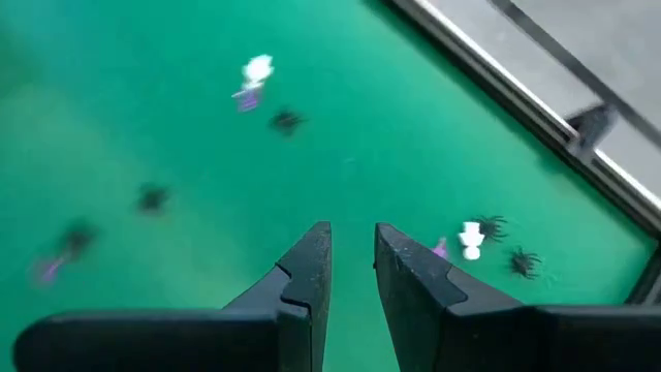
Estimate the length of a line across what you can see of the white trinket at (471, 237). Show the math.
Real size ≈ 3.6 cm
Opposite edges: (471, 221), (471, 259)
Apparent size = 259 - 221 = 38 px
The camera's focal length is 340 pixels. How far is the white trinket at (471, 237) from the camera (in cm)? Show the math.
Depth = focal length * real size / apparent size = 340 * 3.6 / 38 = 32.2 cm
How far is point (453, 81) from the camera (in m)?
0.36
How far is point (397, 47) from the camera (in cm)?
36.3
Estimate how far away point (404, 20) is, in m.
0.37
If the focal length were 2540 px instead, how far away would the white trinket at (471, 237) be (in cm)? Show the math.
Depth = focal length * real size / apparent size = 2540 * 3.6 / 38 = 240.6 cm
